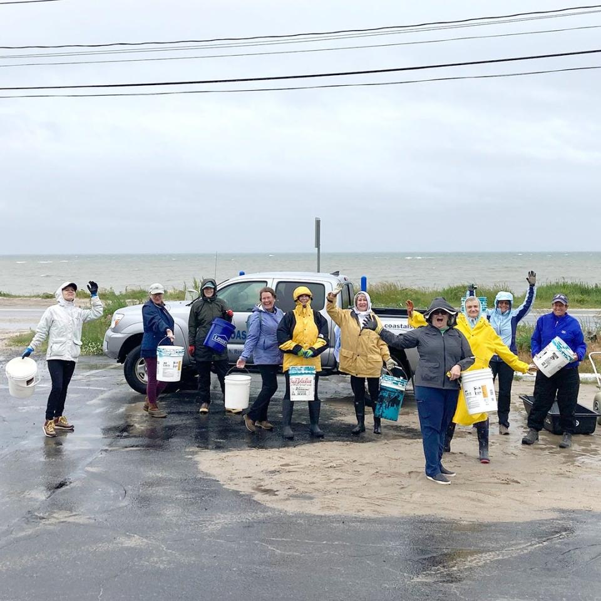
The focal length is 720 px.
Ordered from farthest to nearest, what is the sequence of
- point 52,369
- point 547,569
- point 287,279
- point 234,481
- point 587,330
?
point 587,330, point 287,279, point 52,369, point 234,481, point 547,569

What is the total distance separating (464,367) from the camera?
7.01 metres

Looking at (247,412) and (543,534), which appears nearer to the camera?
(543,534)

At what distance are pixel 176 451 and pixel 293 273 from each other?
4.44 m

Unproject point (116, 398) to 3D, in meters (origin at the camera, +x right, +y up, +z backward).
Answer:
(-2.81, -1.50, -11.06)

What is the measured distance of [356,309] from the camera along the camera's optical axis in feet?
29.6

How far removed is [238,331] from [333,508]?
5285mm

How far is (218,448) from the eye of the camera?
27.0ft

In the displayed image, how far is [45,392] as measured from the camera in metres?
11.5

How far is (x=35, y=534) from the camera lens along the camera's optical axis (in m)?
5.50

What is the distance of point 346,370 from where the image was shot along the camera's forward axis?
356 inches

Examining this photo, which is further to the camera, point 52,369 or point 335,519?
point 52,369

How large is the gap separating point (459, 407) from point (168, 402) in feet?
16.1

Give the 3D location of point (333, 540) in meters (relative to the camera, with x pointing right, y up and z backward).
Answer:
(0.25, -1.80, -5.43)

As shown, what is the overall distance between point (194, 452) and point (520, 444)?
3824 millimetres

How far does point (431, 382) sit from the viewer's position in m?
7.00

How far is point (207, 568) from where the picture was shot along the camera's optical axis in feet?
16.1

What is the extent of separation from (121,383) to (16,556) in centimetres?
736

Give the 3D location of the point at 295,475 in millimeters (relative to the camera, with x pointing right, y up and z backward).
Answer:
(-47, -1735, -7180)

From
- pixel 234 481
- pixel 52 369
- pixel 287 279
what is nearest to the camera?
pixel 234 481

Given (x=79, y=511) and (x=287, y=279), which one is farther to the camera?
(x=287, y=279)

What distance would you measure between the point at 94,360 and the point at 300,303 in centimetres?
792

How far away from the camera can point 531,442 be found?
8508 mm
